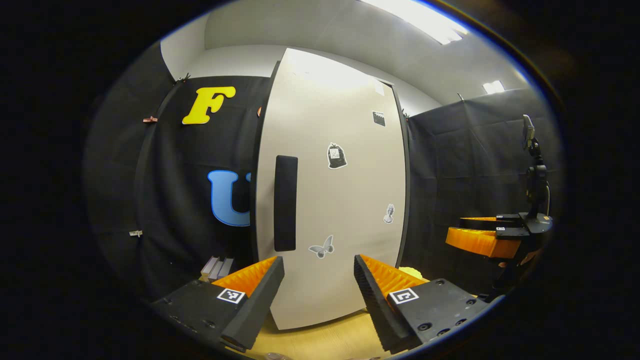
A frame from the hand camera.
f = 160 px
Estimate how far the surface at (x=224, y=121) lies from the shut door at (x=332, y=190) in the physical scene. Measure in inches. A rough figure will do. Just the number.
30
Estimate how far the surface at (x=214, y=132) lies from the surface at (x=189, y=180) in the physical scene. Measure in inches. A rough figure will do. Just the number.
12
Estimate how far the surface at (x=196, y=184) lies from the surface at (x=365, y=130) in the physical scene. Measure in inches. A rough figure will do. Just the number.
30
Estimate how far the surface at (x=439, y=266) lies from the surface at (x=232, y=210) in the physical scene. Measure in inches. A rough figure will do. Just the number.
55
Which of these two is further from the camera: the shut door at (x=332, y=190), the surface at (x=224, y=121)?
surface at (x=224, y=121)
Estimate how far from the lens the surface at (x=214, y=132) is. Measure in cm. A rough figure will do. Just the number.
67
